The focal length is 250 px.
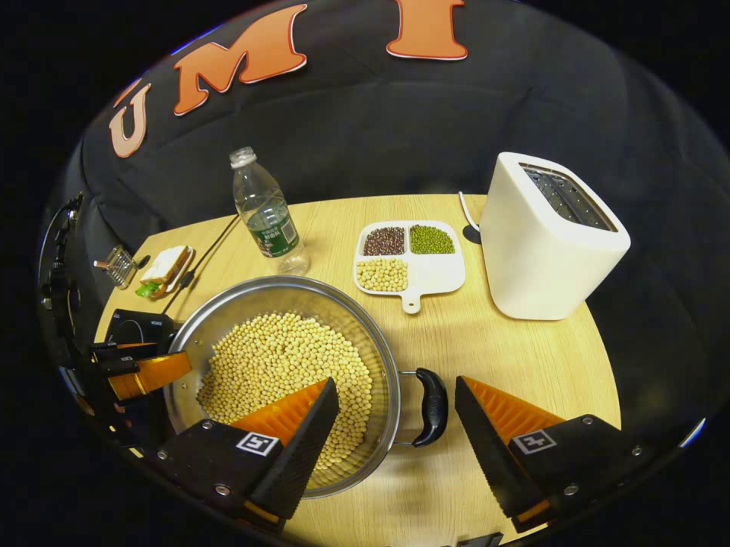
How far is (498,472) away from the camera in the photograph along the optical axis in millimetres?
52

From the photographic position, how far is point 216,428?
68mm

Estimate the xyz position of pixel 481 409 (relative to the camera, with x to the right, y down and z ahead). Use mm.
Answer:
(54, 72, 93)

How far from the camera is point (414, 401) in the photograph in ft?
0.70

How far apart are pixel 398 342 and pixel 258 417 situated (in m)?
0.20

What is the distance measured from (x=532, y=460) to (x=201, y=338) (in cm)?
31.9

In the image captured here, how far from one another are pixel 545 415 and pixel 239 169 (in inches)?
12.64

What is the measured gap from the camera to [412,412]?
20.5 cm

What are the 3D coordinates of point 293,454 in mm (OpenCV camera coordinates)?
(-30, 76, 68)

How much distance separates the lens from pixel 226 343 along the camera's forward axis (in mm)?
257

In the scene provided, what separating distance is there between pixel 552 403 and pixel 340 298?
264mm

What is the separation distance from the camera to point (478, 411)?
9.5 cm

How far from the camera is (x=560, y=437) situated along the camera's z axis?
0.05 m

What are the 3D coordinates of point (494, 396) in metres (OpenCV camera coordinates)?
(0.065, 0.070, 0.100)

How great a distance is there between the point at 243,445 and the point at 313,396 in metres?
0.06

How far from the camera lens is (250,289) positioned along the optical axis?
256mm

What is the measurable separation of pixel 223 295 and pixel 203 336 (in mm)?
63

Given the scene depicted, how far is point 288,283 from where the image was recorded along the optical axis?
24.8 centimetres
